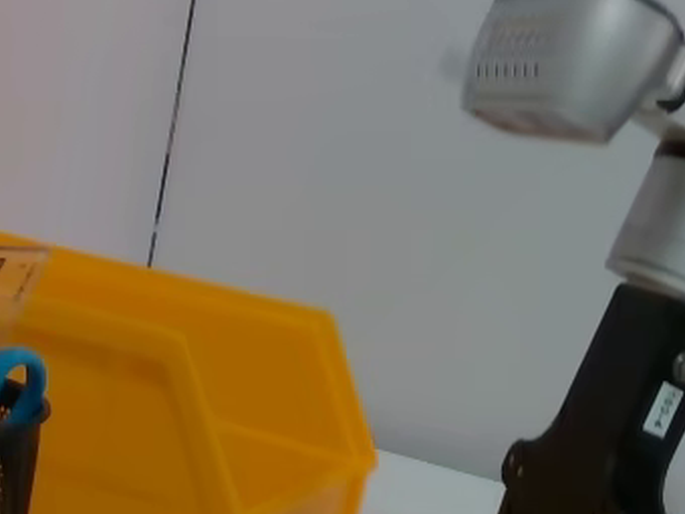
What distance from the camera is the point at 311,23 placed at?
84.7 centimetres

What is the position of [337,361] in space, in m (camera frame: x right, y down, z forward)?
(-0.002, 0.047, 0.543)

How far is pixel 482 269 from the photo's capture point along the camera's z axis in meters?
0.83

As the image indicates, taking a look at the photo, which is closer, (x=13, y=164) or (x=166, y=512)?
(x=166, y=512)

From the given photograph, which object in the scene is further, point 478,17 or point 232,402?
point 478,17

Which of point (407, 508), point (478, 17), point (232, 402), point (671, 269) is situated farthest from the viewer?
point (478, 17)

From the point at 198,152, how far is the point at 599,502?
1.700ft

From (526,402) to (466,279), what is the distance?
94mm

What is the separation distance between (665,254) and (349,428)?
0.18 metres

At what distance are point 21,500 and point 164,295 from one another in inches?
9.04

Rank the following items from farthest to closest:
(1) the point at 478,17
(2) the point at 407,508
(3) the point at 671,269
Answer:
(1) the point at 478,17 → (2) the point at 407,508 → (3) the point at 671,269

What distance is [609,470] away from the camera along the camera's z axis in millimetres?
416

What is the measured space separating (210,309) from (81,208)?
25.8cm

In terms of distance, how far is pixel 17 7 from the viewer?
687 mm

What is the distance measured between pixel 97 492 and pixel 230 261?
443 mm

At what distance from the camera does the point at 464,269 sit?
0.83m

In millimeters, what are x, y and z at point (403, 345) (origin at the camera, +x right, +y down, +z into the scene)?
(42, 61, 846)

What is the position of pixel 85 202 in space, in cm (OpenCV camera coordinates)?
(-16.2, -3.4, 79.0)

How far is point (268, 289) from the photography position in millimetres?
867

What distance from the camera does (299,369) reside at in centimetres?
54.2

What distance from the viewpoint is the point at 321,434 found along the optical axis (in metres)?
0.54

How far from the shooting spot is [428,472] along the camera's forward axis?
2.590 ft

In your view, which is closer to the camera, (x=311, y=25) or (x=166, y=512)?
(x=166, y=512)
